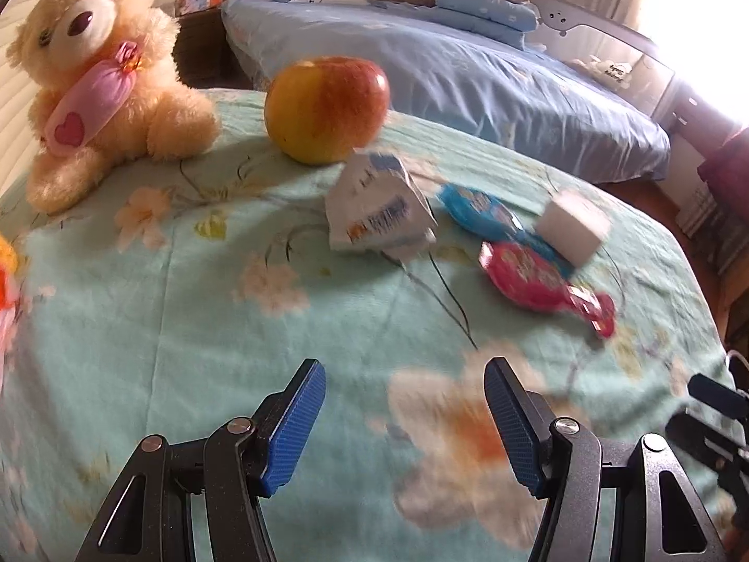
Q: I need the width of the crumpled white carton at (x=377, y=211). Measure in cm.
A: 5.7 centimetres
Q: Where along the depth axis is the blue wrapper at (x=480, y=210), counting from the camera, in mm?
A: 201 millimetres
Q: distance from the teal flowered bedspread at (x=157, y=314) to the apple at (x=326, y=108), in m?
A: 0.153 metres
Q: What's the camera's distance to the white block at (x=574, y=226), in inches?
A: 7.4 inches
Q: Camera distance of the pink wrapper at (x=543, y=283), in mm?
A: 174 millimetres
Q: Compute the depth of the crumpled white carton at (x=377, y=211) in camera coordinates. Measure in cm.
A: 15.9 centimetres
